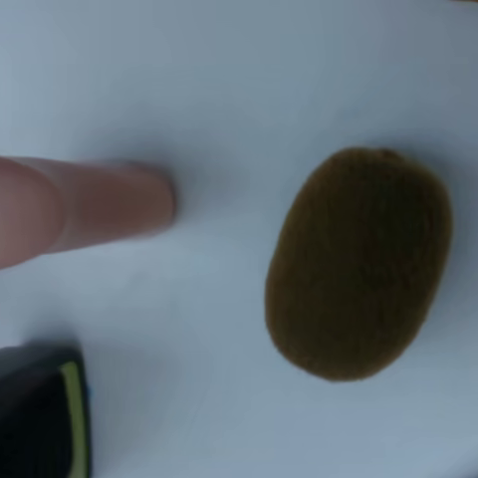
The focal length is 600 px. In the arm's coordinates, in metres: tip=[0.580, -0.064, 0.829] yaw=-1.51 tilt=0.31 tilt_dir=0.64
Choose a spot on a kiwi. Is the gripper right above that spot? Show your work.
Kiwi: pixel (359, 264)
Where the gripper would land: (332, 314)
Error right in the picture: about 0.008 m
Error up in the picture: about 0.016 m
Picture right, in the arm's axes = (cos(yaw), sin(yaw)) = (cos(-1.51), sin(-1.51)) = (0.061, -0.998)
Picture up, in the arm's axes = (-sin(yaw), cos(yaw)) = (0.998, 0.061)
Move = error right * picture right + error up * picture up = 0.008 * (0.061, -0.998) + 0.016 * (0.998, 0.061) = (0.016, -0.007) m
Goal = tip + move = (0.580, -0.064) + (0.016, -0.007) = (0.596, -0.071) m
Length of the move = sqrt(0.016^2 + (-0.007)^2) = 0.017 m
Lined up (within 0.02 m)? 0.017 < 0.02, so yes
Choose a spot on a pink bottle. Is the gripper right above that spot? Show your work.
Pink bottle: pixel (51, 209)
Where the gripper would land: (332, 314)
Error right in the picture: about -0.067 m
Error up in the picture: about 0.035 m
Picture right, in the arm's axes = (cos(yaw), sin(yaw)) = (cos(-1.51), sin(-1.51)) = (0.061, -0.998)
Picture up, in the arm's axes = (-sin(yaw), cos(yaw)) = (0.998, 0.061)
Move = error right * picture right + error up * picture up = -0.067 * (0.061, -0.998) + 0.035 * (0.998, 0.061) = (0.031, 0.069) m
Goal = tip + move = (0.580, -0.064) + (0.031, 0.069) = (0.611, 0.005) m
Length of the move = sqrt(0.031^2 + 0.069^2) = 0.076 m
Lined up (within 0.02 m)? 0.076 >= 0.02, so no
